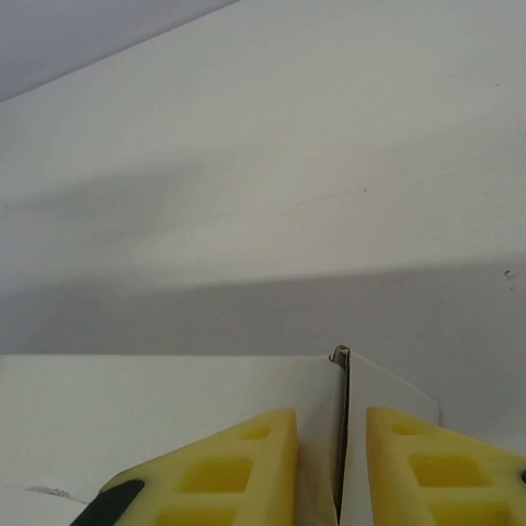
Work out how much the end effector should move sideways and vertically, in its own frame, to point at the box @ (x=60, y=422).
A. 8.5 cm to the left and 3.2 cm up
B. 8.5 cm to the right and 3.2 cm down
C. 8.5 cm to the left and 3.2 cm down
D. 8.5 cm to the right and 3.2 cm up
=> C
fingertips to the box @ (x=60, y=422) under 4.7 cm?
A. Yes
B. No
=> B
